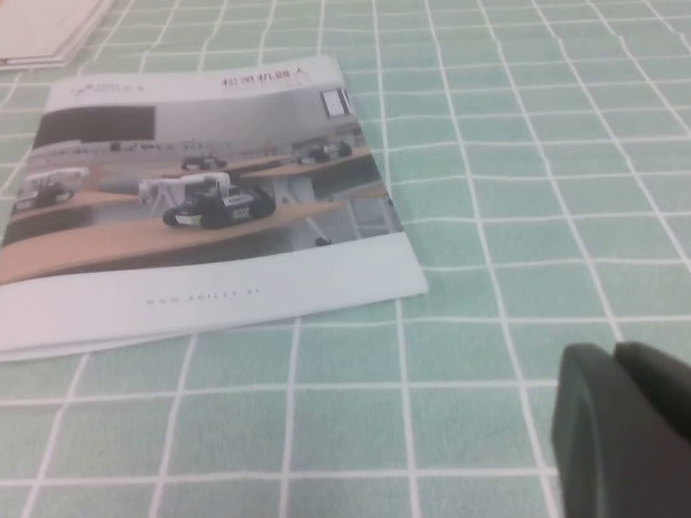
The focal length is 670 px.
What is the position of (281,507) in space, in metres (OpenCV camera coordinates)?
(-0.023, 0.091, 0.247)

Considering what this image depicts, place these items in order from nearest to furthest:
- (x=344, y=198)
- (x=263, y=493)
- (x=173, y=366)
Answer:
(x=263, y=493) → (x=173, y=366) → (x=344, y=198)

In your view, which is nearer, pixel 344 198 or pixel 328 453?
pixel 328 453

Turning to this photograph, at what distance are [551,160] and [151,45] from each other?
0.368 meters

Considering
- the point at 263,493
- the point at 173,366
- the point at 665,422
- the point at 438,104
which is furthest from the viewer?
the point at 438,104

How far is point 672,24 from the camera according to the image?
57.8 cm

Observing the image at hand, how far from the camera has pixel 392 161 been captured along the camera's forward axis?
42.8 centimetres

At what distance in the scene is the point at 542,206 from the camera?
0.384 metres

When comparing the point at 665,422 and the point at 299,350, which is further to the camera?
the point at 299,350

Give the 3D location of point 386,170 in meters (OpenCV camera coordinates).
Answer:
(0.026, -0.055, 0.420)

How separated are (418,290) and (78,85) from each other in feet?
1.100

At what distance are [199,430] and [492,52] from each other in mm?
405

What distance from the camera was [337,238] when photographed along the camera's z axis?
1.197ft

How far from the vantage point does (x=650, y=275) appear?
0.335 metres

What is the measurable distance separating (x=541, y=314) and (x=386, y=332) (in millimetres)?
73

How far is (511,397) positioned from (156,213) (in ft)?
0.729

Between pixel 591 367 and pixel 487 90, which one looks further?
pixel 487 90

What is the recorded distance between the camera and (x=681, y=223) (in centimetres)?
36.7

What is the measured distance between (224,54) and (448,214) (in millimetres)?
289

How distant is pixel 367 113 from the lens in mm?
480

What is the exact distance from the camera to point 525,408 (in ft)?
0.905

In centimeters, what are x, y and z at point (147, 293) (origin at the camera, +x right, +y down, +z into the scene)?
(-9.8, 1.7, 33.5)

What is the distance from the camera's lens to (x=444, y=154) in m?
0.432
